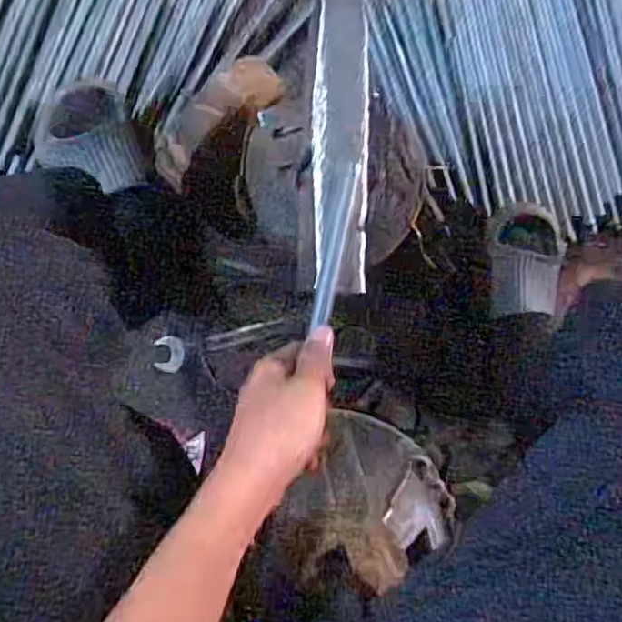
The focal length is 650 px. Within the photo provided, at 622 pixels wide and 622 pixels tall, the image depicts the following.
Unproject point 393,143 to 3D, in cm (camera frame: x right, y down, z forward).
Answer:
(10.7, -21.7, 81.8)

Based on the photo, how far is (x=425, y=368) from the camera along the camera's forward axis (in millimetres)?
863

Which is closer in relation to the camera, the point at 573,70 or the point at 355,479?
the point at 355,479

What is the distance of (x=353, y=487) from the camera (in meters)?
0.74

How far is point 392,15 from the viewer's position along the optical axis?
82.3 cm

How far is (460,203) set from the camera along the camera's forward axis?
80.0 cm

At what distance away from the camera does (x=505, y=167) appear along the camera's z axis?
80.4 centimetres

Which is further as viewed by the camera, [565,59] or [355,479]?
[565,59]

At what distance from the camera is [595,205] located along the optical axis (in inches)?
33.10

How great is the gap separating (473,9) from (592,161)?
0.26 metres

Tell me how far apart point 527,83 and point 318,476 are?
1.839ft

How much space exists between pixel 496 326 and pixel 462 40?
1.228 feet

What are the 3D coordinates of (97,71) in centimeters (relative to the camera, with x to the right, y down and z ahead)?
(-26.4, -29.8, 79.0)

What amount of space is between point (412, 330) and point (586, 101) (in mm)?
395

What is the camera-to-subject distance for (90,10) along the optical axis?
2.602ft

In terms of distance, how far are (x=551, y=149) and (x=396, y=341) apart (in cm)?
32.4

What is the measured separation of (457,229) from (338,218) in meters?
0.35

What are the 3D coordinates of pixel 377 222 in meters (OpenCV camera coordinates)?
(0.087, -0.115, 0.828)

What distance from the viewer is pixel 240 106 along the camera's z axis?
2.324 ft

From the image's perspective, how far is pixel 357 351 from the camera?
863mm

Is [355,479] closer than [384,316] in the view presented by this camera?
Yes
